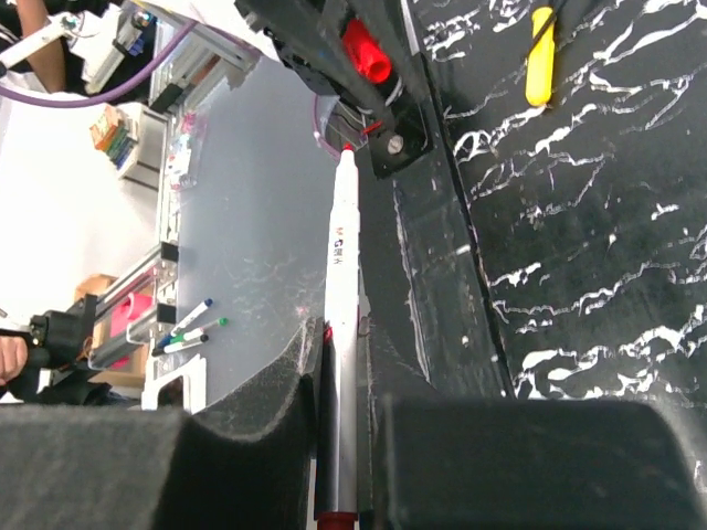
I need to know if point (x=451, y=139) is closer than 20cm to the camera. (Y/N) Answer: N
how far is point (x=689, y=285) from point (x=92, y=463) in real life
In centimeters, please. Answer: 33.4cm
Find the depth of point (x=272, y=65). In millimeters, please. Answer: 734mm
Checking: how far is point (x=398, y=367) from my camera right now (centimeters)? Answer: 10.0cm
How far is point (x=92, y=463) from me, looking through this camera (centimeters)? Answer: 3.2cm
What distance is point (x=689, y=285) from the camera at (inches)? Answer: 11.1in
